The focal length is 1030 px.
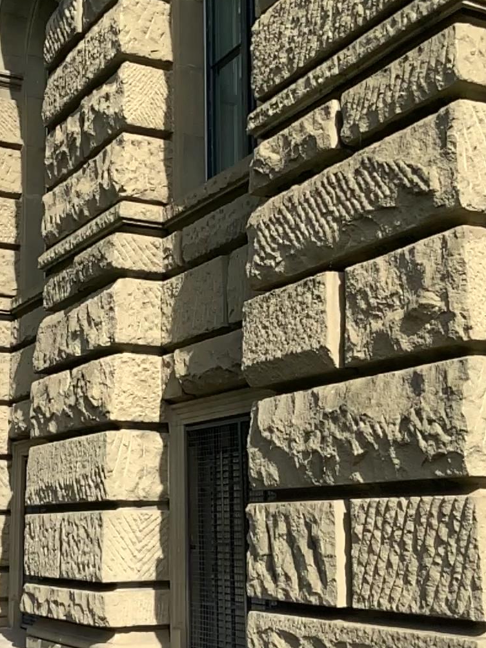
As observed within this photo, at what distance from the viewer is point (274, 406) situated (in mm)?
4879

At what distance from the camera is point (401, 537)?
411 cm

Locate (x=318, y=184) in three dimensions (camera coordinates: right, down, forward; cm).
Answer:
(35, -64, 479)

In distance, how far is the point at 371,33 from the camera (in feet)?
15.2

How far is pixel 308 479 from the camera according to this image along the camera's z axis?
4614mm

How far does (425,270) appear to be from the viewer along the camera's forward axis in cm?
416

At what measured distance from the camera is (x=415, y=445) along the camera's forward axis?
13.2 ft

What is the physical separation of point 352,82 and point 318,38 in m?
0.38

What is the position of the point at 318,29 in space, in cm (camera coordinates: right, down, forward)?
(36, -140, 495)

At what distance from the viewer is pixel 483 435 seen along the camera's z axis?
384 cm

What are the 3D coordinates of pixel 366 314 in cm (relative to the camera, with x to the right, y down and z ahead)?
(52, -4, 441)

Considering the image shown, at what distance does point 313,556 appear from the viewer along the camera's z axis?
15.0 feet

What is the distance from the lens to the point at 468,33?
4261 millimetres
